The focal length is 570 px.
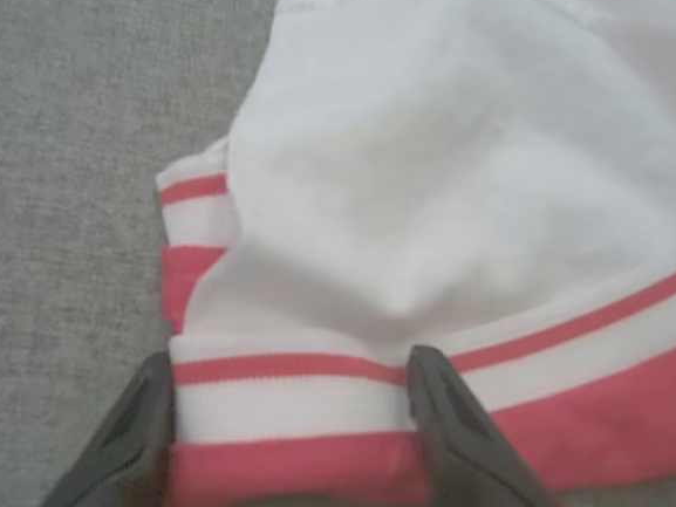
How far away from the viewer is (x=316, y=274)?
97 millimetres

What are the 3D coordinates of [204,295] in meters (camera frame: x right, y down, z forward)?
(-0.023, 0.007, 0.095)

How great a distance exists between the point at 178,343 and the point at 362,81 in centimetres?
6.2

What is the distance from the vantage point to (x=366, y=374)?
98mm

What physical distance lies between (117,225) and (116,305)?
16 mm

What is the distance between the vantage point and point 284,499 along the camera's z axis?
91 millimetres

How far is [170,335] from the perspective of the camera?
0.097 metres

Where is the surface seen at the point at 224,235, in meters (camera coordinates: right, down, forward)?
(-0.021, -0.003, 0.104)

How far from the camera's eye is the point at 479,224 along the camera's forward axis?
113 millimetres

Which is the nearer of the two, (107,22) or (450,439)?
(450,439)

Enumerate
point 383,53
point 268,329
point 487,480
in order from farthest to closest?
point 383,53
point 268,329
point 487,480

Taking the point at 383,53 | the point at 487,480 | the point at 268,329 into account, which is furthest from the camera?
the point at 383,53

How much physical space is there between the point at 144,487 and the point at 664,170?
4.77 inches

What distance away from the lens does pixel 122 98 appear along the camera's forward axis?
121mm

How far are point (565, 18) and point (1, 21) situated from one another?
0.403 ft

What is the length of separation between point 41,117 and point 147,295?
0.044 m

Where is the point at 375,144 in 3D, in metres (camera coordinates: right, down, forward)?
(0.007, -0.020, 0.110)

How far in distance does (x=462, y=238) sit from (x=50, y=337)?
0.075 m

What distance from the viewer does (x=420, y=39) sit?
0.397ft

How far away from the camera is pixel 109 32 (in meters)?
0.131

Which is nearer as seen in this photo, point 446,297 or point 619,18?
point 446,297

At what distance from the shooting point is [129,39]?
132 millimetres

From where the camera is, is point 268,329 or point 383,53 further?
point 383,53
